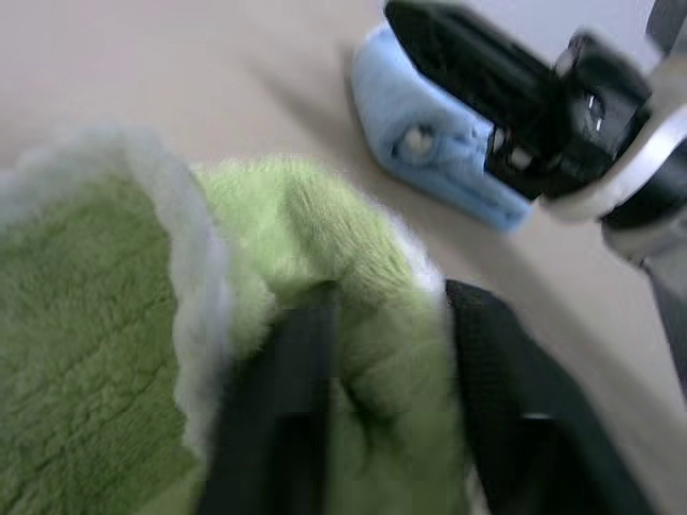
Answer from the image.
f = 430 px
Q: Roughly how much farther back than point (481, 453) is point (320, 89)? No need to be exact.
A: 23 centimetres
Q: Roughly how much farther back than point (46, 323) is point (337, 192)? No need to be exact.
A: 2 centimetres
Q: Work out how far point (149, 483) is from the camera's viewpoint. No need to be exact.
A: 8 centimetres
